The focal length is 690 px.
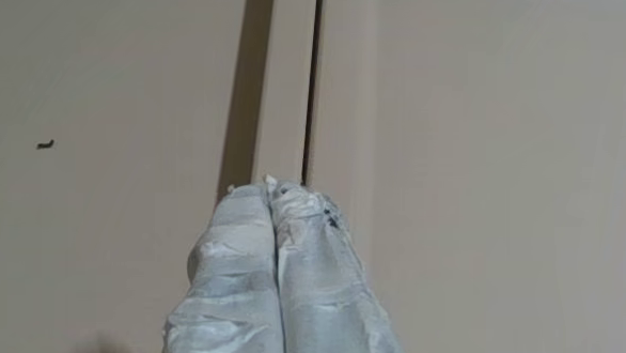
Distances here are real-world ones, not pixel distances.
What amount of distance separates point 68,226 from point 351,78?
0.115 meters

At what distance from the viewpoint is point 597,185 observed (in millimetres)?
251

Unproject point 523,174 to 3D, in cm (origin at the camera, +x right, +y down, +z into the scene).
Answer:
(7.1, 0.0, 25.0)

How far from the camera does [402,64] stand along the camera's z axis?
10.62 inches

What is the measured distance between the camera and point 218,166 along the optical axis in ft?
0.784

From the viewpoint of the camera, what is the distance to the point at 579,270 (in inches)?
9.22

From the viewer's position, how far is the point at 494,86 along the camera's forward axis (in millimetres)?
269

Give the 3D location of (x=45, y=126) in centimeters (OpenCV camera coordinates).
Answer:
(-9.7, -1.8, 23.8)

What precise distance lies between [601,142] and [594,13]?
64 mm

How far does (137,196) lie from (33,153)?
4.1 centimetres

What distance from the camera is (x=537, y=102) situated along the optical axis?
10.56 inches

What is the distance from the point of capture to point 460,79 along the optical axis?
269mm

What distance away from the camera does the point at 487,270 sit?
0.228 m

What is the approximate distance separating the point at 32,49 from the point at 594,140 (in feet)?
0.687

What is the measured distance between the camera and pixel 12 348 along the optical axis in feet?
0.640

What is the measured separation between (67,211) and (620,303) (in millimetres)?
182

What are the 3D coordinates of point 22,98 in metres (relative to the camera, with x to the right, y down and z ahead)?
(-0.107, -0.029, 0.243)
